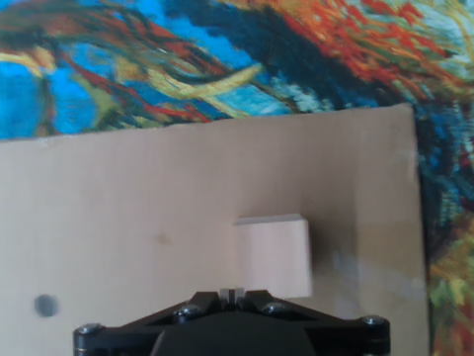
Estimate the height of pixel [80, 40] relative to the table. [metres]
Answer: 0.000
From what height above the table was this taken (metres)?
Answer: 0.411
